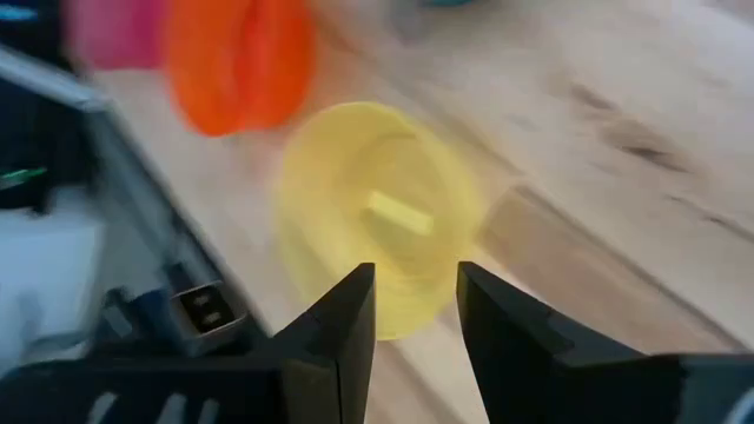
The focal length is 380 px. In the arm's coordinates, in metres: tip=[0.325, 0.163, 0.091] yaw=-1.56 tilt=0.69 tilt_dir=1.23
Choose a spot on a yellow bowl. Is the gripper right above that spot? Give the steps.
Yellow bowl: pixel (378, 204)
Where the gripper would land: (530, 229)
Gap right in the image ≈ -0.089 m
Gap up in the image ≈ 0.007 m
Image right, in the arm's axes = (cos(yaw), sin(yaw)) = (cos(-1.56), sin(-1.56)) = (0.011, -1.000)
Image up, in the arm's axes = (-sin(yaw), cos(yaw)) = (1.000, 0.011)
Move = gap right * image right + gap up * image up = -0.089 * (0.011, -1.000) + 0.007 * (1.000, 0.011) = (0.006, 0.089) m
Target = tip + move = (0.325, 0.163) + (0.006, 0.089) = (0.331, 0.252) m
Length of the move = sqrt(0.006^2 + 0.089^2) = 0.089 m
Lined up (within 0.02 m)? 0.089 >= 0.02, so no
